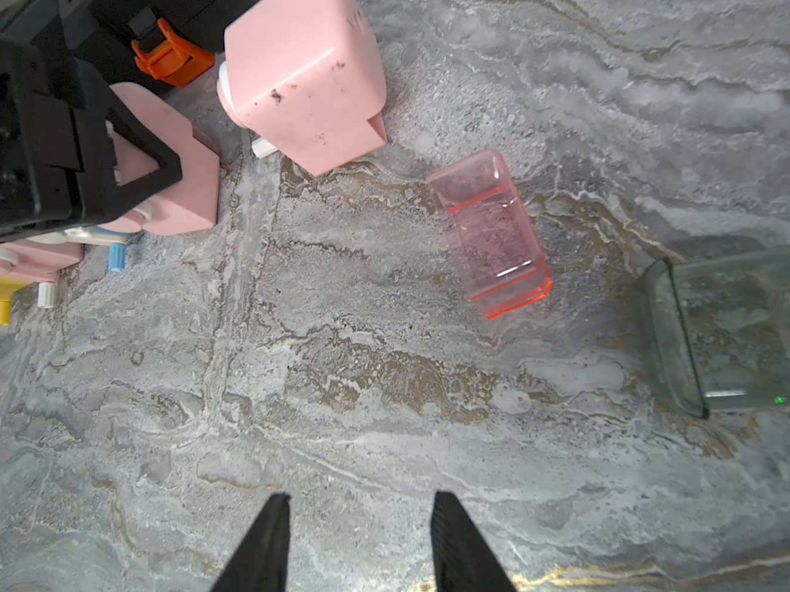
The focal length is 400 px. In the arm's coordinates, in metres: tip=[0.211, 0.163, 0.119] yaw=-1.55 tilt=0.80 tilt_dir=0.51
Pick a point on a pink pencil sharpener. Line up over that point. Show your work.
Pink pencil sharpener: at (300, 86)
Where the gripper would land: (466, 453)
Error right in the image ≈ -0.051 m
Error up in the image ≈ 0.151 m
Image right, in the arm's axes = (cos(yaw), sin(yaw)) = (cos(-1.55), sin(-1.55)) = (0.021, -1.000)
Image up, in the arm's axes = (-sin(yaw), cos(yaw)) = (1.000, 0.021)
Move = error right × image right + error up × image up = -0.051 × (0.021, -1.000) + 0.151 × (1.000, 0.021) = (0.150, 0.054) m
Target = tip + move = (0.211, 0.163) + (0.150, 0.054) = (0.361, 0.217) m
Length of the move = √(0.150² + 0.054²) = 0.159 m
Lined up already (within 0.02 m)? 0.159 ≥ 0.02, so no
